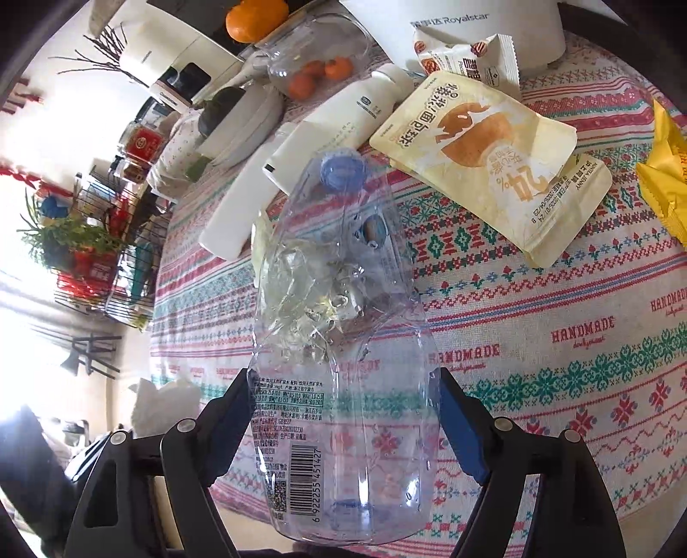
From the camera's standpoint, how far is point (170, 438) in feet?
0.20

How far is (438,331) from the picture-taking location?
141 millimetres

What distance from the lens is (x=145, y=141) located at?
0.46m

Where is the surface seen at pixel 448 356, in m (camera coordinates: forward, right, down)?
(0.134, 0.056, 0.030)

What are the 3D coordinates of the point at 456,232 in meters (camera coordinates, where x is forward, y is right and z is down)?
(0.148, 0.068, -0.042)

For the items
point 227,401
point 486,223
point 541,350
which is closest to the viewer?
point 227,401

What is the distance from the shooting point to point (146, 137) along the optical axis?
45.3cm

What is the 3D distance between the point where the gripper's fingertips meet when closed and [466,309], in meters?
0.07

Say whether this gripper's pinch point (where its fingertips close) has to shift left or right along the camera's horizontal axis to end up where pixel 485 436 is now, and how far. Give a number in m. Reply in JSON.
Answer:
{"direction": "right", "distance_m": 0.042}

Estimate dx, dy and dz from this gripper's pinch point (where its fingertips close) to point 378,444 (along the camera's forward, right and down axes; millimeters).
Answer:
(10, 19, 48)

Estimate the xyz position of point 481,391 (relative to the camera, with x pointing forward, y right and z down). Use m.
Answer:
(0.119, 0.071, 0.047)

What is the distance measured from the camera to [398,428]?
0.448 ft

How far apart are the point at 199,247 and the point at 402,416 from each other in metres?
0.36

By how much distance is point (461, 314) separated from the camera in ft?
0.45

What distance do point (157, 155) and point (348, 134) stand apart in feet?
2.16

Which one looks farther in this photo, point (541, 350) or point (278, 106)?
point (278, 106)

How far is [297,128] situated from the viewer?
20.1 cm

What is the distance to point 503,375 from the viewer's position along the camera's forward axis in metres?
0.11

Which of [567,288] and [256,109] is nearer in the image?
[567,288]

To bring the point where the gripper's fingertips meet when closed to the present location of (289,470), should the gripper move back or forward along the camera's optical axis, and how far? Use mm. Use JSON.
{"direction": "back", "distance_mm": 45}

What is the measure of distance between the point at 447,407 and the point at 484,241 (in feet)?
0.32

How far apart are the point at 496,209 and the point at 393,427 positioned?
136mm

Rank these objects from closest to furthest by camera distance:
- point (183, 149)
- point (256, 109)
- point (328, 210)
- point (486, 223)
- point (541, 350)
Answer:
point (541, 350)
point (486, 223)
point (328, 210)
point (256, 109)
point (183, 149)

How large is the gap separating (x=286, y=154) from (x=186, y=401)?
0.669ft

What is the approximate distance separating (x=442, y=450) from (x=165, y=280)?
0.49 metres

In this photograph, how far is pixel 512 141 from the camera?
4.52 inches

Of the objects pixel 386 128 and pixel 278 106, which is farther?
pixel 278 106
